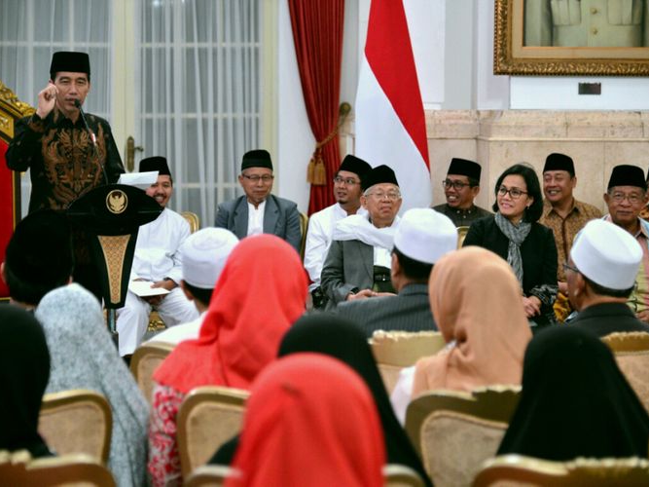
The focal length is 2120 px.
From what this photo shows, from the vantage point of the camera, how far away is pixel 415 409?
14.0 feet

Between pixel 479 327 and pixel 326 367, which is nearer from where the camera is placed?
pixel 326 367

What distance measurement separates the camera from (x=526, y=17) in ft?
44.4

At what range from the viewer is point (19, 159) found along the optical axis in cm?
867

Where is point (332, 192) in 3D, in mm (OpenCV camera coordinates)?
(57, -374, 15529)

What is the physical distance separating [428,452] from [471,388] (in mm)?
340

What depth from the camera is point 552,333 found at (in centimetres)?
376

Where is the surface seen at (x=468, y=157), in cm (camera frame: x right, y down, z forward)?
(94, -56, 1386)

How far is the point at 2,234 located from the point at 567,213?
10.0 feet

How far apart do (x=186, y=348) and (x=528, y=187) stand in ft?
16.0

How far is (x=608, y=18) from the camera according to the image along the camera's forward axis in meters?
13.6

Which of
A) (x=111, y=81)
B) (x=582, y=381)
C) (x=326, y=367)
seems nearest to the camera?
(x=326, y=367)

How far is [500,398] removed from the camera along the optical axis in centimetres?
423

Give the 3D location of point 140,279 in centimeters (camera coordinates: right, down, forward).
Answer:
(-97, 19, 1115)

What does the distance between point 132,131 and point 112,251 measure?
7517 mm

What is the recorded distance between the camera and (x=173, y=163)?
16.0 m

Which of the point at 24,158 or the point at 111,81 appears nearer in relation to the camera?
the point at 24,158

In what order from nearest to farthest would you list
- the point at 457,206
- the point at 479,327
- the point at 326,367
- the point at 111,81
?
the point at 326,367
the point at 479,327
the point at 457,206
the point at 111,81

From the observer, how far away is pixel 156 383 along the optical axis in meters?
4.82

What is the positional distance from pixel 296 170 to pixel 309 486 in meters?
13.3

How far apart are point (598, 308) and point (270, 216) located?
6.23m

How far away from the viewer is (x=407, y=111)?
12.7 meters

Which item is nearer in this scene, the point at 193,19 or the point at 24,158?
the point at 24,158
